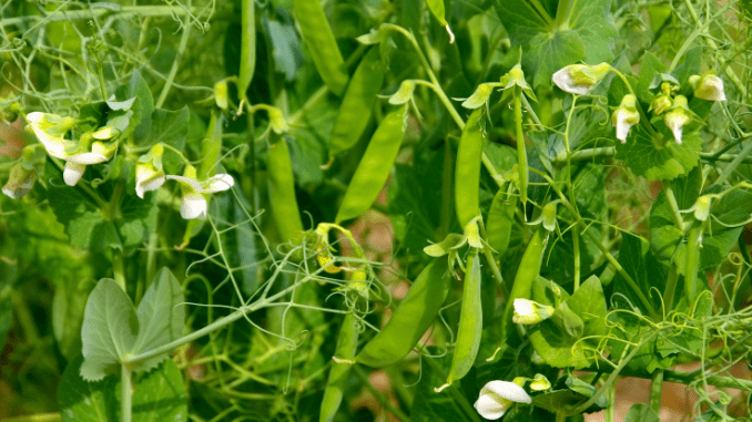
Q1. Need the curved pea pod @ (x=467, y=323)'s length. Report lengths in meters.
A1. Probably 0.063 metres.

Q2. width check, the white pea flower @ (x=199, y=192) vs 0.01 metres: is it wider
A2. yes

Q3. Depth to the curved pea pod @ (x=467, y=323), please. Report lengths in meters.
A3. I'd estimate 0.505 metres.

Q4. Measure the white pea flower @ (x=199, y=192) to the curved pea pod @ (x=467, y=323), straight line. Report lengths in meters.
A4. Looks like 0.150 metres.

